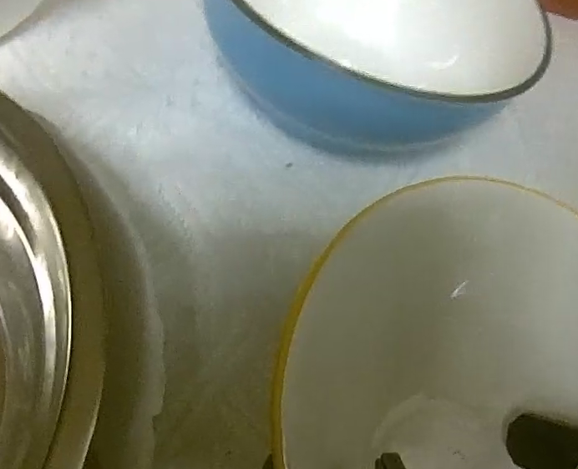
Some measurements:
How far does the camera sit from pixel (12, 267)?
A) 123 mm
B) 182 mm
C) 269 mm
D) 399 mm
B) 182 mm
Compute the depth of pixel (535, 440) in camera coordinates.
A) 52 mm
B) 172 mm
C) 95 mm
B) 172 mm
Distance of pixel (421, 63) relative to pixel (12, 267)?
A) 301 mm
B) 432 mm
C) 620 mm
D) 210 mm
D) 210 mm
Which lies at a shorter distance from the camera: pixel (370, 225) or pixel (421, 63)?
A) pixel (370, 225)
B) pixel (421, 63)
A) pixel (370, 225)
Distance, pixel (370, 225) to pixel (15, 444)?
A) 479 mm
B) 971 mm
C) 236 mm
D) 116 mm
D) 116 mm
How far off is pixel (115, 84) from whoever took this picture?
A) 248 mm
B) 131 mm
A) 248 mm
